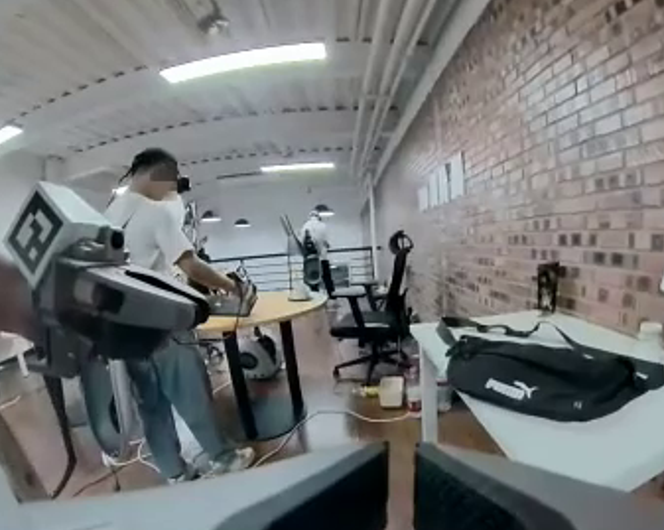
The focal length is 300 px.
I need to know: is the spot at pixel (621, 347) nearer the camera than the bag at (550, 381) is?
Nope
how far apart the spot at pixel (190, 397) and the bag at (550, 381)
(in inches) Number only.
53.3
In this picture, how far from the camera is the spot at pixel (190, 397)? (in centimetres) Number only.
122.1
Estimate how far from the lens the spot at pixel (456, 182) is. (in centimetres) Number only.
198.6
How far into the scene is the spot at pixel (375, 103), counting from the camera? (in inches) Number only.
127.4
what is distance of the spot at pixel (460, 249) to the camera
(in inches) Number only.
78.1
